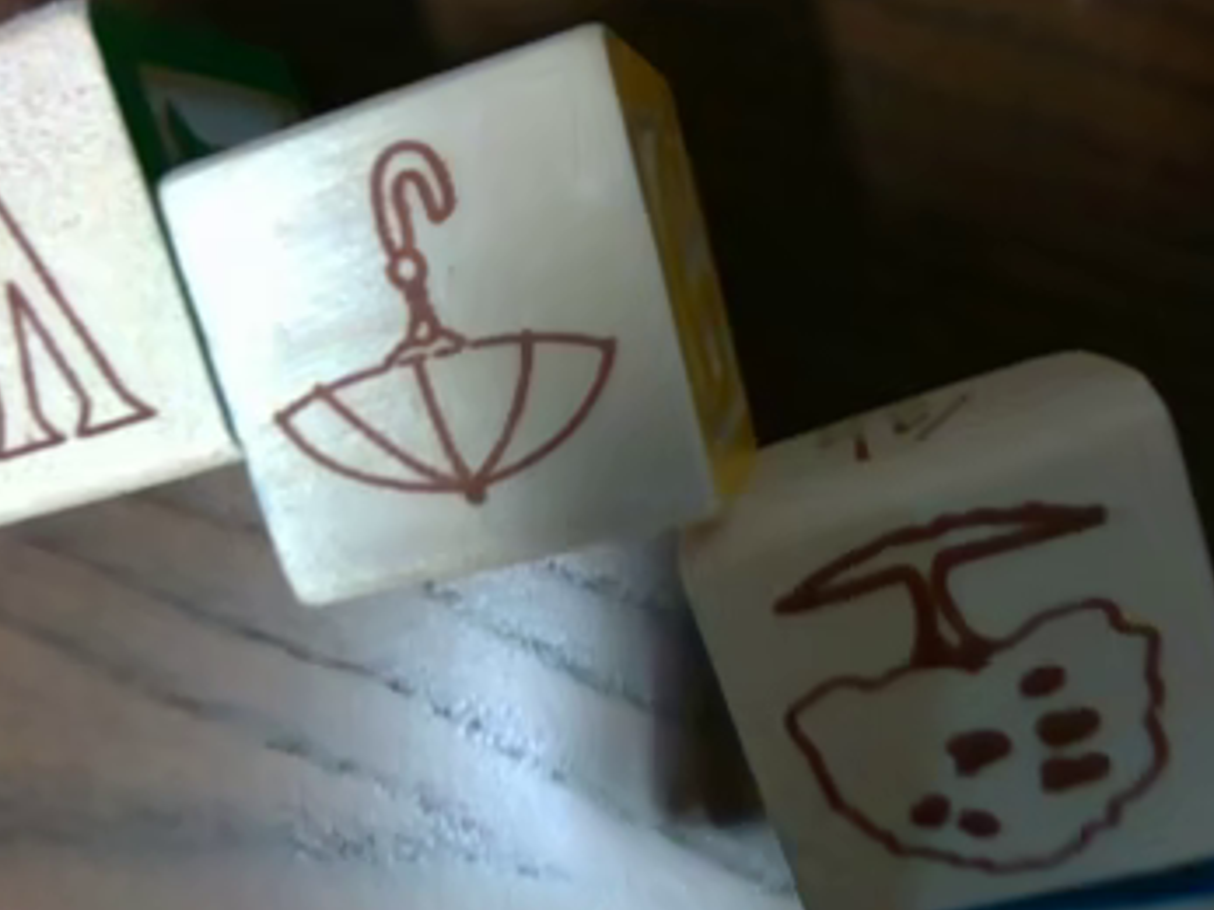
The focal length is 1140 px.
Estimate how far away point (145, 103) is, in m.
0.07
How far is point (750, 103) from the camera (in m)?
0.09
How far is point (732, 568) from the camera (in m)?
0.07
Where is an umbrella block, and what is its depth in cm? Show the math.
Location: (446, 264)
Endpoints: (396, 94), (549, 552)
Span in pixels = √((549 − 396)² + (552 − 94)²) = 483 px
True span ≈ 2.9 cm
Depth = focal length × true span ÷ span in pixels = 1140 × 2.9 ÷ 483 = 6.8 cm
